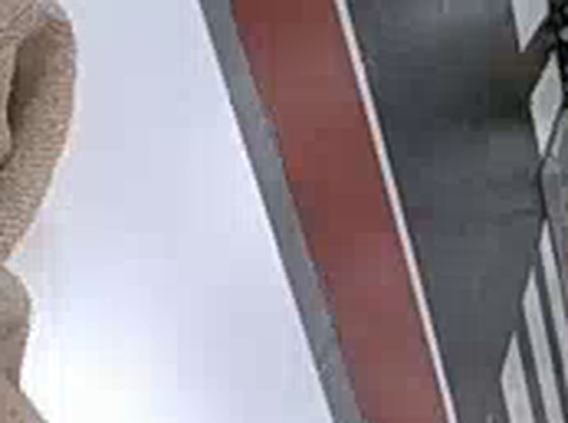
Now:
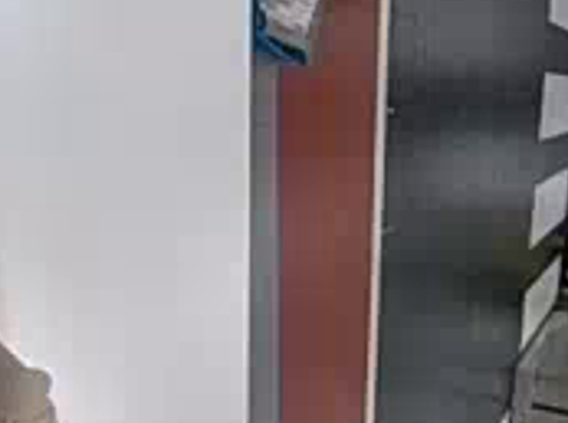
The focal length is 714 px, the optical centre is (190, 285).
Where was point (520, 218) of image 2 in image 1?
[502, 24]
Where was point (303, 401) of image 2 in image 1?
[338, 260]
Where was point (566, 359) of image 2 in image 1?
out of view
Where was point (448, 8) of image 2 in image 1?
out of view
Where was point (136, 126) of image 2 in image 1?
out of view
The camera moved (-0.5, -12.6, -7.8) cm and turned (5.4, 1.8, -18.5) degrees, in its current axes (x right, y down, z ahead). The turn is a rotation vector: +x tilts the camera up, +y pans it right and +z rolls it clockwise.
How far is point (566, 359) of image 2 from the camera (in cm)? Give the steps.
In image 1: out of view, so can't triangulate
Depth by eye ≈ 827.5 cm
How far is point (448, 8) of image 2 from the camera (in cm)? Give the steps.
In image 1: out of view, so can't triangulate
Depth by eye ≈ 356.3 cm
